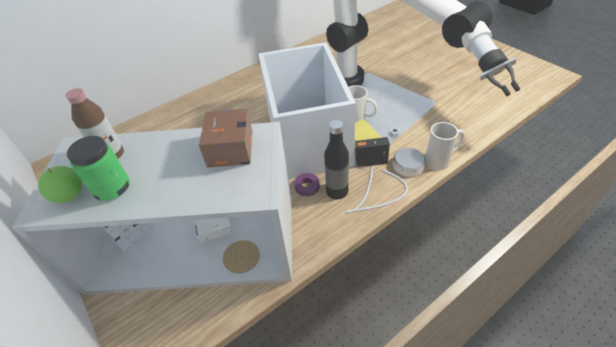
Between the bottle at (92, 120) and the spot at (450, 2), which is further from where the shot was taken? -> the spot at (450, 2)
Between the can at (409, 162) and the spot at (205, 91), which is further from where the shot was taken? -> the spot at (205, 91)
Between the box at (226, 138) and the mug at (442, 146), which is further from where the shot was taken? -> the mug
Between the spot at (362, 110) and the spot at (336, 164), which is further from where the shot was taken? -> the spot at (362, 110)
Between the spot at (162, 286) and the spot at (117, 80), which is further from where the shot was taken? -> the spot at (117, 80)
